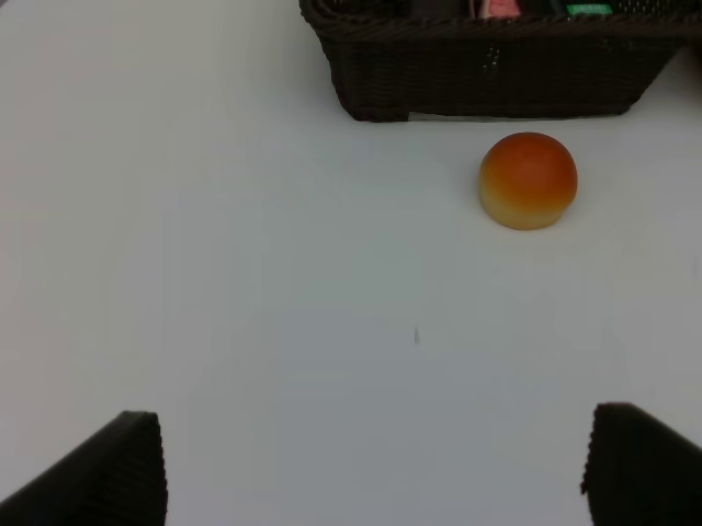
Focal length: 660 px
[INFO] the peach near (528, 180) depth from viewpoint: 44 cm.
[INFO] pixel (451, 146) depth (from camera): 51 cm.
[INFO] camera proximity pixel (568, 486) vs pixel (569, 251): Pixel (568, 486).
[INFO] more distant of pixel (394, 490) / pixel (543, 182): Pixel (543, 182).
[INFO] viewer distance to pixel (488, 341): 42 cm.
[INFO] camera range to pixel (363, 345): 41 cm.
